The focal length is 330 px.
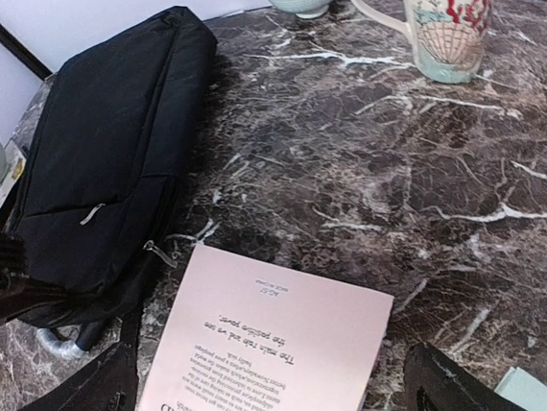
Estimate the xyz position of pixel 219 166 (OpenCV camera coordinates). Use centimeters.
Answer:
(-5.6, -4.0, 33.8)

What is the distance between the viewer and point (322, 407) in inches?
6.69

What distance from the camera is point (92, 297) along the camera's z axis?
259 mm

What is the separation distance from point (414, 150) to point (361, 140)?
5.0 cm

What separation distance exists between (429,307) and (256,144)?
0.732 ft

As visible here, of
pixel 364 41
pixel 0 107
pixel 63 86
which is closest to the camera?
pixel 364 41

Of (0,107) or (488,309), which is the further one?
(0,107)

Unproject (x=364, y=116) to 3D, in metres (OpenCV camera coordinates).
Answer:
(0.088, -0.085, 0.302)

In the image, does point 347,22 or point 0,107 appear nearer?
point 347,22

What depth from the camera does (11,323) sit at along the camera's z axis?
36.6 centimetres

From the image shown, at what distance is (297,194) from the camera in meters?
0.292

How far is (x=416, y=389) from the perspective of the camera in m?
0.087

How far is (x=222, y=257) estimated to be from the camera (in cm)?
24.2

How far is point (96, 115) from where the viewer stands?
1.168 ft

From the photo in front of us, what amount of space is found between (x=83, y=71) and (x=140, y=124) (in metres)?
0.202

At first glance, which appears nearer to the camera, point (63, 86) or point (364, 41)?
point (364, 41)

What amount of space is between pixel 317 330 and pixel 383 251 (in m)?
0.088

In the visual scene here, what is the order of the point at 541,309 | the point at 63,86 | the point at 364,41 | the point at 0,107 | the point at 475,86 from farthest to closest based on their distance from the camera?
the point at 0,107
the point at 63,86
the point at 364,41
the point at 475,86
the point at 541,309

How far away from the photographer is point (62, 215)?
32.4cm

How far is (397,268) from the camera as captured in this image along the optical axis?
235 mm

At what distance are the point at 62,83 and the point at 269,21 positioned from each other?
33.6 centimetres

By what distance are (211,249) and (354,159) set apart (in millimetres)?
146

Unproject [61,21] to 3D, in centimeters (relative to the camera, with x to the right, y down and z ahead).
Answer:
(-48.5, -41.9, 56.3)
